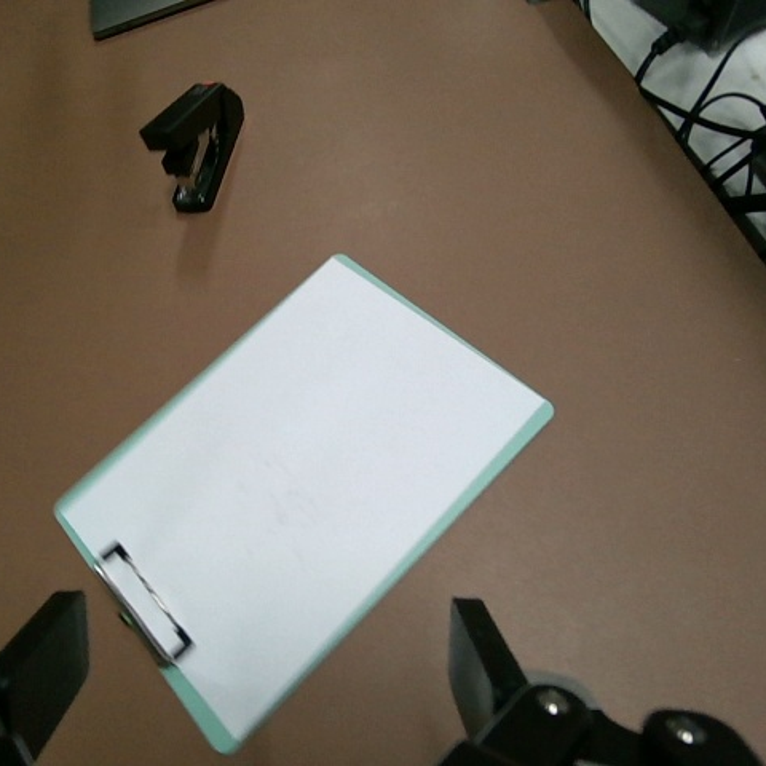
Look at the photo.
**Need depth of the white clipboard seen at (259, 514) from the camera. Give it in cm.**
Approximately 43.1 cm.

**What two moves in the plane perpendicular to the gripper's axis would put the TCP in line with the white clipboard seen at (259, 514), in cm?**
Move 2.6 cm to the left and 6.1 cm down.

